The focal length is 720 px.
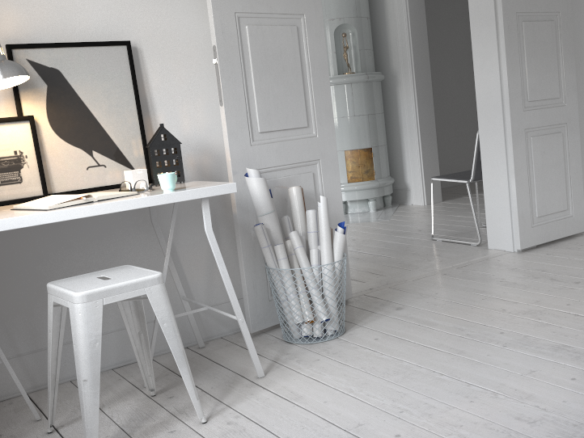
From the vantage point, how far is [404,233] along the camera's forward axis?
5.59 m

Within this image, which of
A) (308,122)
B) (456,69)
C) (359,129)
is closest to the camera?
(308,122)

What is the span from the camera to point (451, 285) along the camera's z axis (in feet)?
12.7

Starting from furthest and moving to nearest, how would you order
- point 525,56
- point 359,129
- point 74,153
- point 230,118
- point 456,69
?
point 456,69 > point 359,129 > point 525,56 > point 230,118 > point 74,153

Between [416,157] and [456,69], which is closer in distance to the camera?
[416,157]

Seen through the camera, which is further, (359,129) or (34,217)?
(359,129)

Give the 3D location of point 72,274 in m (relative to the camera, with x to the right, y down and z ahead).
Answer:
(-0.92, 0.23, 3.08)

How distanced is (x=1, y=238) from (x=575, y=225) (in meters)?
3.52

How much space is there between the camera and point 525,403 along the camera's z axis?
90.3 inches

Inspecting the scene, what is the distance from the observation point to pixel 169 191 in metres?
2.63

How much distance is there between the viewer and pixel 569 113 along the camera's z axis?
4597 millimetres

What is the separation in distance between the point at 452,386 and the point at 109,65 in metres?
1.89

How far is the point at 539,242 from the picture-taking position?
4515 millimetres

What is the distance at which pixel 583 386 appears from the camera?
2367 mm

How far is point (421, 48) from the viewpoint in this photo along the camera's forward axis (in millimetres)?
6853

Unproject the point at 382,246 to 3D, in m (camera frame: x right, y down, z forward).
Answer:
(0.66, 0.20, 5.20)

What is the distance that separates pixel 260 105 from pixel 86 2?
861 mm

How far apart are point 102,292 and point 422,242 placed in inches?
128

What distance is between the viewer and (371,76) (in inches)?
266

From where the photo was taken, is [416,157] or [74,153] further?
[416,157]

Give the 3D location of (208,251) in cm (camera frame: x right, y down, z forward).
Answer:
(-39, 15, 340)

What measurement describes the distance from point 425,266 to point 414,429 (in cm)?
226

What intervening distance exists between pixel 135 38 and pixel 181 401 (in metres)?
1.55
